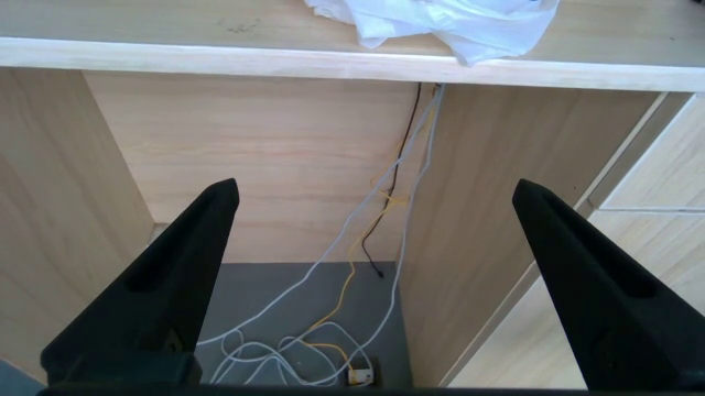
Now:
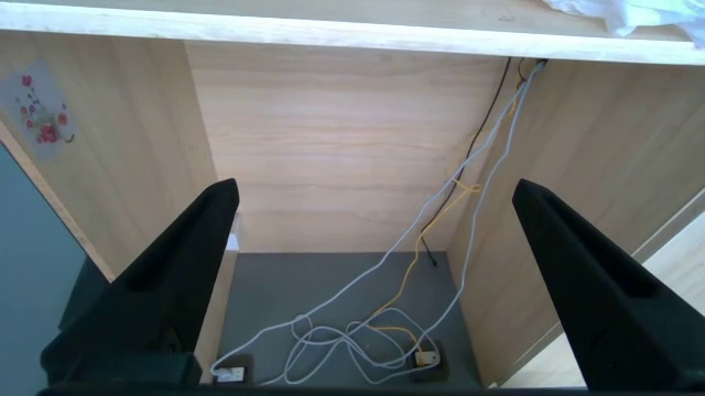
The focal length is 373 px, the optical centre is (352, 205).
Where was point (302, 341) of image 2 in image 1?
[230, 358]
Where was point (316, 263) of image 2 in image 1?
[256, 273]
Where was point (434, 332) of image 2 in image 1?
[369, 348]
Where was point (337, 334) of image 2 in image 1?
[267, 351]
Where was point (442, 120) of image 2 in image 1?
[364, 129]
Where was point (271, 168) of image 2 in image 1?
[192, 178]
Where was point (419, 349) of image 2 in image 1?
[349, 367]
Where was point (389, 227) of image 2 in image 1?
[329, 237]
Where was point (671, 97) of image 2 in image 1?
[543, 112]
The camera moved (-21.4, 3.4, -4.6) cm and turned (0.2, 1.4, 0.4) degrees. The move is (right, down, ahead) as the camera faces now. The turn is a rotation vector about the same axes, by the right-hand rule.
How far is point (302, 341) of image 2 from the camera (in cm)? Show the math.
Same point in image 1: (230, 358)
Lens distortion: small
Without the rotation = (230, 358) rotated by (-0.2, -1.4, -0.4) degrees = (221, 362)
Parallax in x = 221 - 302 = -81 px
Pixels from centre = 221 - 352 = -131 px
Depth = (focal length * move right - pixels from centre * move ahead) / parallax = (373 * (-21.4) - (-131) * (-4.6)) / (-81) = (-7982.2 - 602.6) / (-81) = -8584.8 / (-81) = 106.0 cm
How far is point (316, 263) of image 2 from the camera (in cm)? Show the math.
Same point in image 1: (256, 273)
Lens distortion: small
Without the rotation = (256, 273) rotated by (-0.2, -1.4, -0.4) degrees = (247, 276)
Parallax in x = 247 - 316 = -69 px
Pixels from centre = 247 - 352 = -105 px
Depth = (focal length * move right - pixels from centre * move ahead) / parallax = (373 * (-21.4) - (-105) * (-4.6)) / (-69) = (-7982.2 - 483) / (-69) = -8465.2 / (-69) = 122.7 cm
